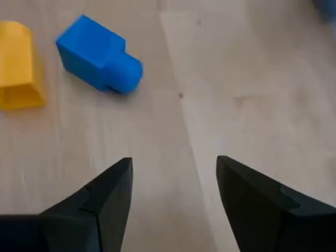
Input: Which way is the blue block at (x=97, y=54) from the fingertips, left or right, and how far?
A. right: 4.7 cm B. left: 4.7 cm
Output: B
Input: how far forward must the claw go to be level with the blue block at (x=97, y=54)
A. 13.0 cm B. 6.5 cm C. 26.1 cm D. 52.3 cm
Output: B
